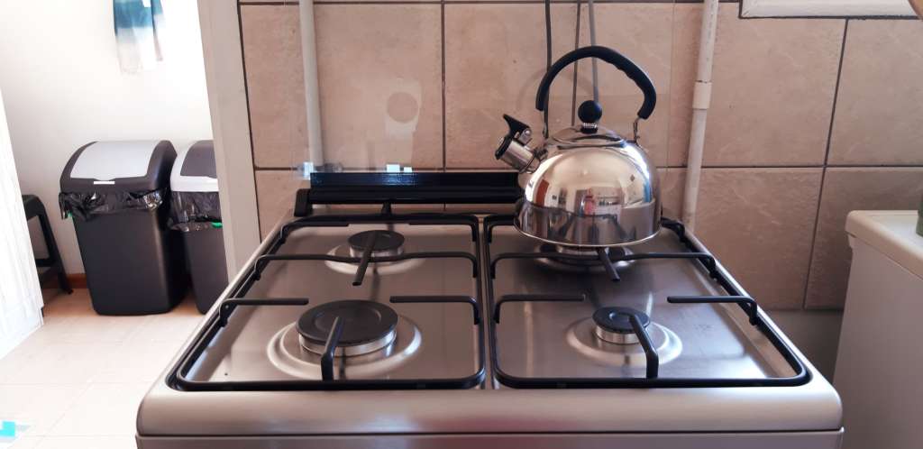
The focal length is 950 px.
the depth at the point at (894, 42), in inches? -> about 54.2 inches
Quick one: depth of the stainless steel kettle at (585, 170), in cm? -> about 118.5 centimetres
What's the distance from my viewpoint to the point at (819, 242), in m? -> about 1.452 metres
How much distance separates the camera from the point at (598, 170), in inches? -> about 46.7 inches
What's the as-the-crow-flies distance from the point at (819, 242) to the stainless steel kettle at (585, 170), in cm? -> about 48.4 centimetres
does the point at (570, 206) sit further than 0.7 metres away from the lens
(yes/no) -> yes
